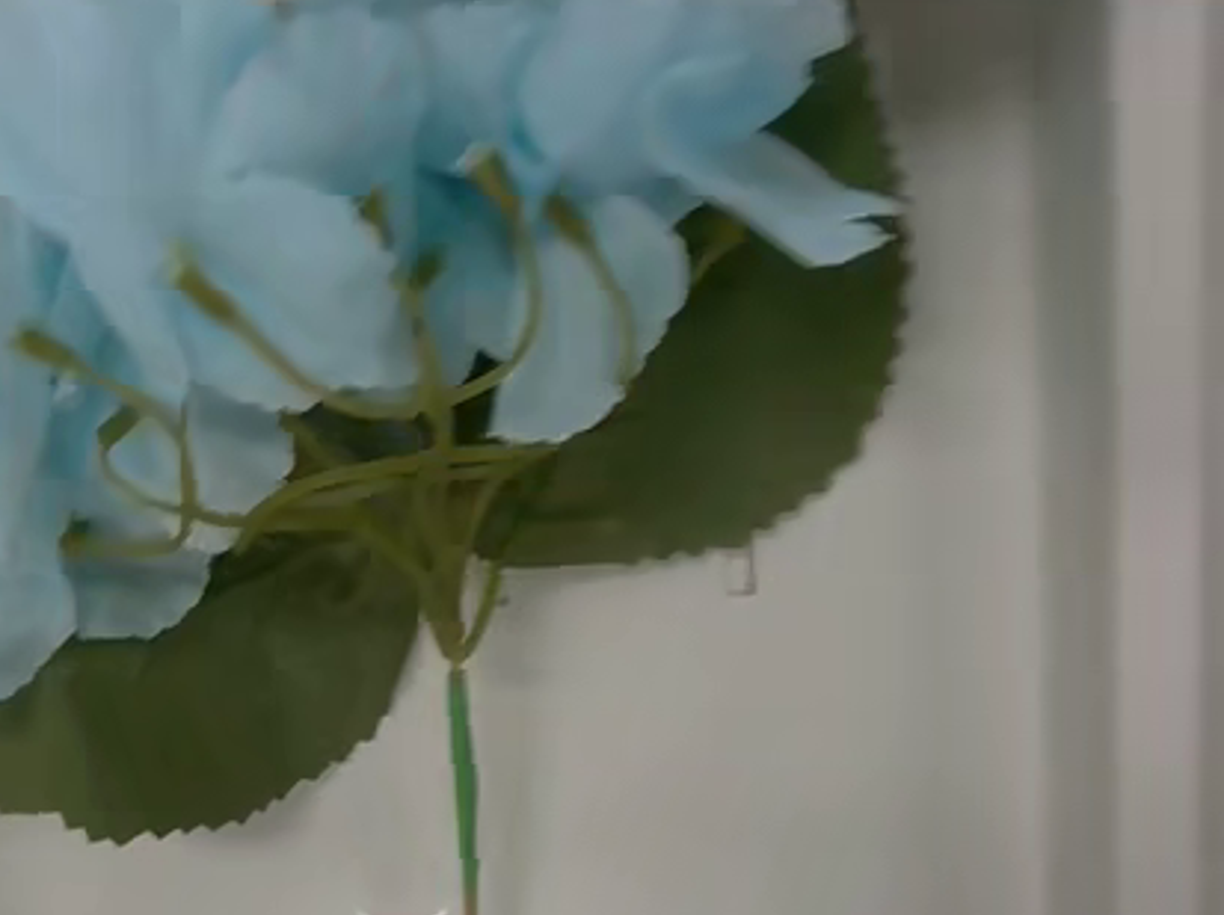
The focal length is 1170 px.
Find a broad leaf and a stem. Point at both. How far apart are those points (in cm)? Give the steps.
Broad leaf: pixel (283, 664), depth ≈ 22.7 cm
Stem: pixel (460, 729), depth ≈ 23.1 cm
Offset in the image plane ≈ 3.7 cm
Depth offset = 23.1 - 22.7 = 0.4 cm
Total distance = √(offset in the image plane² + depth offset²) = √(3.7² + 0.4²) = 3.7 cm
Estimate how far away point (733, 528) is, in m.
0.213
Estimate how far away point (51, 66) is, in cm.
14.4
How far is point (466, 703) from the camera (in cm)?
23.1
